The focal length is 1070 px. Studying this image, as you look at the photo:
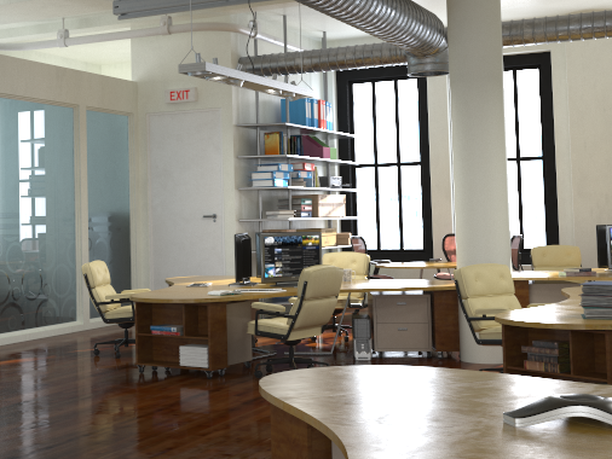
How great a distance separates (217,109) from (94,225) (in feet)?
7.88

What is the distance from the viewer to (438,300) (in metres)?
11.2

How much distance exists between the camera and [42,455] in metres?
6.63

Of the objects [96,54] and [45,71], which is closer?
[45,71]

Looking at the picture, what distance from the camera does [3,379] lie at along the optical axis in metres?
9.76

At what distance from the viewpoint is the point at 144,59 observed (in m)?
15.6

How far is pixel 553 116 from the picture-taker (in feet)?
57.0

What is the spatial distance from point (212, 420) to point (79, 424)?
96cm

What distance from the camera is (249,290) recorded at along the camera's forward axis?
10.5 metres

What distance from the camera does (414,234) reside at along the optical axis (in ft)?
79.0

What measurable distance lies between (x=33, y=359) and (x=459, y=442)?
839cm

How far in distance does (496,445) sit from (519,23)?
10.4 metres

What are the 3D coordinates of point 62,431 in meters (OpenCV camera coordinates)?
(-1.69, 1.41, 7.39)

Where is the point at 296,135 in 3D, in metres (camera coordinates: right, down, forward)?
(-0.15, -1.41, 16.22)

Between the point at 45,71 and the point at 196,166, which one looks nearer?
the point at 45,71

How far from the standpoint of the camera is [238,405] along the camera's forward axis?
851 cm

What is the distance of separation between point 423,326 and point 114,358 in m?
3.21

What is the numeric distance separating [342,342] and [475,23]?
13.2 ft

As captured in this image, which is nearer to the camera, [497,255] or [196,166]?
[497,255]

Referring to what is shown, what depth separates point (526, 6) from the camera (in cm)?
1611

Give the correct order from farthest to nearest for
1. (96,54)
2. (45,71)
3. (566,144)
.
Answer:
(96,54), (566,144), (45,71)

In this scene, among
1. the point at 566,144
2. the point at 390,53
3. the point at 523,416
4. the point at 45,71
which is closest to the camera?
the point at 523,416

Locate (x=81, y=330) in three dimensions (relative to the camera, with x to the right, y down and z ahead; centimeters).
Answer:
(-298, 135, 1412)
